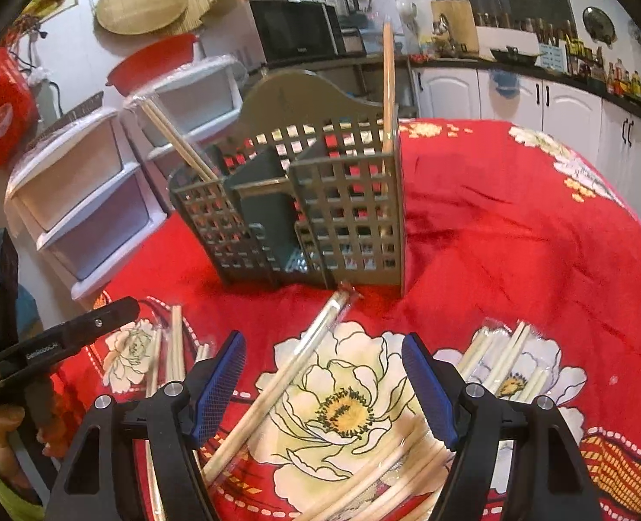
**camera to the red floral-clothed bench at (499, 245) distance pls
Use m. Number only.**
0.184

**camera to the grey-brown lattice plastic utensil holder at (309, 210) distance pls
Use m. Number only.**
0.170

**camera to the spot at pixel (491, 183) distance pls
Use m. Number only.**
0.257

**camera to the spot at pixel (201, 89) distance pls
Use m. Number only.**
0.548

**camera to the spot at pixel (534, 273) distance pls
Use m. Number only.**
0.156

